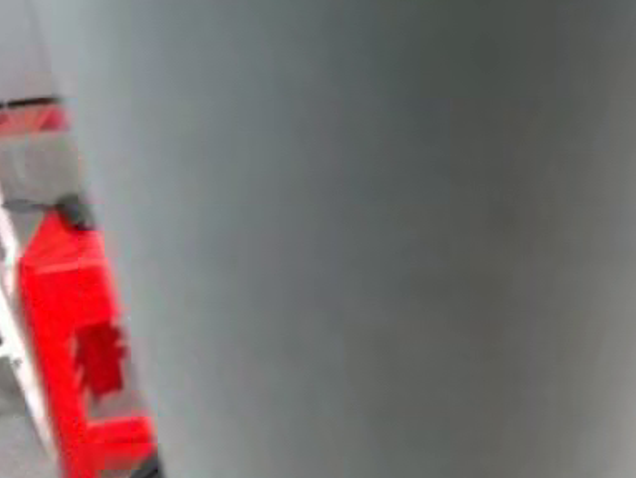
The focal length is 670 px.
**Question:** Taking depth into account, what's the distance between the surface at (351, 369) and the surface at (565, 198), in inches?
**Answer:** 0.6in

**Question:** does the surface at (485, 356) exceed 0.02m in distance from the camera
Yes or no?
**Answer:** yes

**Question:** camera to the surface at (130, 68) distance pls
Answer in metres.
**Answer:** 0.038m

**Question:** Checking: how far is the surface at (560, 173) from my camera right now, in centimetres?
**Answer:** 3.4cm

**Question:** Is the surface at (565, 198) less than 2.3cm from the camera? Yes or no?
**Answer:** no

